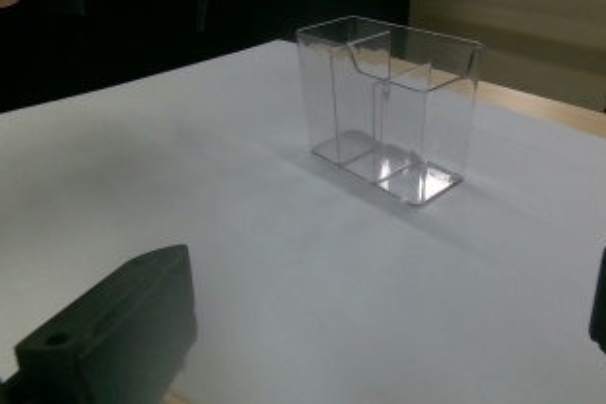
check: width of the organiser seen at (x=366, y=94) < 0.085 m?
no
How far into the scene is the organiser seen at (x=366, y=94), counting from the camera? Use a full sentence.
The estimated depth of the organiser seen at (x=366, y=94) from the camera is 0.283 m.
